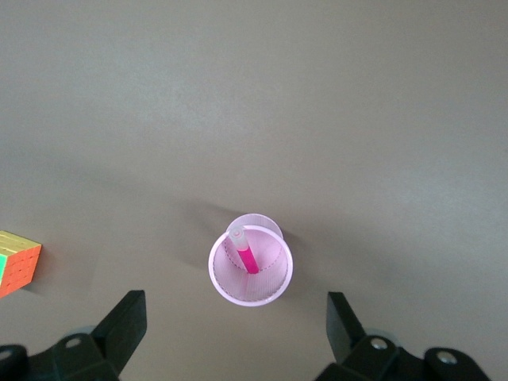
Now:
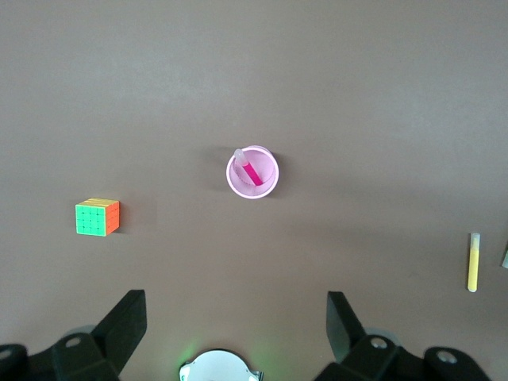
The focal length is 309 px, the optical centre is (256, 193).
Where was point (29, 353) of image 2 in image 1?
on the gripper
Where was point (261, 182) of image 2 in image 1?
[257, 271]
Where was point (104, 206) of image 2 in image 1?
[9, 254]
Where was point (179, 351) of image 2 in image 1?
out of view
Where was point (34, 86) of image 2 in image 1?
out of view
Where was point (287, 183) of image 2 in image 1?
[294, 278]
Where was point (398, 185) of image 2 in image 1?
[447, 316]
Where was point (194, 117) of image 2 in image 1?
[183, 152]
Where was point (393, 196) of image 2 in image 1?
[437, 330]
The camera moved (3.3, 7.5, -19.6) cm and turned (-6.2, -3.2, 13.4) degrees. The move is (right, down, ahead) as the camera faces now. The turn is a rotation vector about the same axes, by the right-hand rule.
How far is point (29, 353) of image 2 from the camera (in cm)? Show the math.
In image 1: it moves with the camera, so can't triangulate
Depth ≈ 74.0 cm
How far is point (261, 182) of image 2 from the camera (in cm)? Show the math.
In image 1: (257, 271)
Lens distortion: small
Corrected for the turn = (257, 271) rotated by (6.2, 3.2, -13.4) degrees = (288, 232)
Parallax in y = 232 - 182 = 50 px
Pixels from centre = 232 - 193 = 39 px
Depth = (focal length * move down - pixels from centre * move ahead) / parallax = (309 * 7.5 - 39 * (-19.6)) / 50 = (2317.5 - (-764.4)) / 50 = 3081.9 / 50 = 61.6 cm
